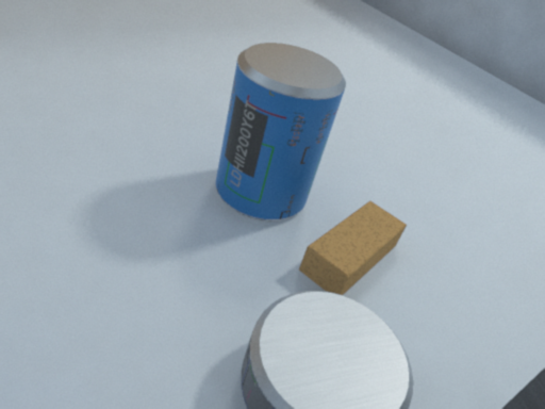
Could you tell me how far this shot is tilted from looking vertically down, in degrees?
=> 51
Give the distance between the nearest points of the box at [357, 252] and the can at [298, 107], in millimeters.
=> 35
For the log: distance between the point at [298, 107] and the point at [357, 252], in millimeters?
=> 103
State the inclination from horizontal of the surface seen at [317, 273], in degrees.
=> 90
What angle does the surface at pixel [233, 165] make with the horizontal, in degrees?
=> 90
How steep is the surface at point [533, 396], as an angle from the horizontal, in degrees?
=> 90
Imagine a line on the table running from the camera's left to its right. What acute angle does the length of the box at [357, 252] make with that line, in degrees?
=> 49
